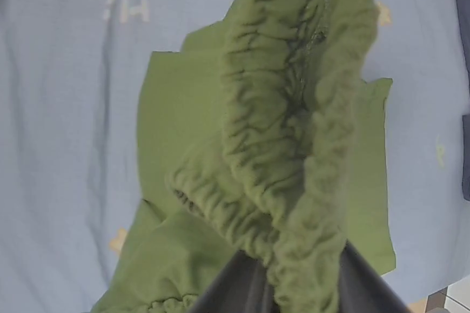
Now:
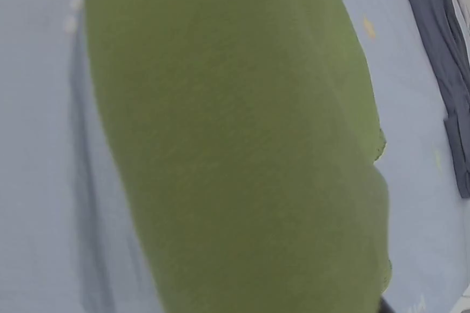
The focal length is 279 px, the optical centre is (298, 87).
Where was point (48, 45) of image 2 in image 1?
[93, 22]
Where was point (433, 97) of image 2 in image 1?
[456, 91]
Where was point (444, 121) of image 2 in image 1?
[463, 117]
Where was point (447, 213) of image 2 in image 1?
[436, 210]
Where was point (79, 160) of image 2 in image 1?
[104, 96]
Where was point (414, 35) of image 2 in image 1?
[448, 23]
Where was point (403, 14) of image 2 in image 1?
[440, 0]
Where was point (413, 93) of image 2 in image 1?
[425, 83]
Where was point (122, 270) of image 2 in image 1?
[118, 169]
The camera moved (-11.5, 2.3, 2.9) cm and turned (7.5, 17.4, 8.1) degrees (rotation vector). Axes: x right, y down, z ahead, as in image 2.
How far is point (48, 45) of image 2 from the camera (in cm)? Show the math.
Match in image 1: (93, 22)
Lens distortion: too large to triangulate
Estimated depth ≈ 14.0 cm
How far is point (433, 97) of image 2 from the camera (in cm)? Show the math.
Match in image 1: (456, 91)
Lens distortion: too large to triangulate
Estimated depth ≈ 47.5 cm
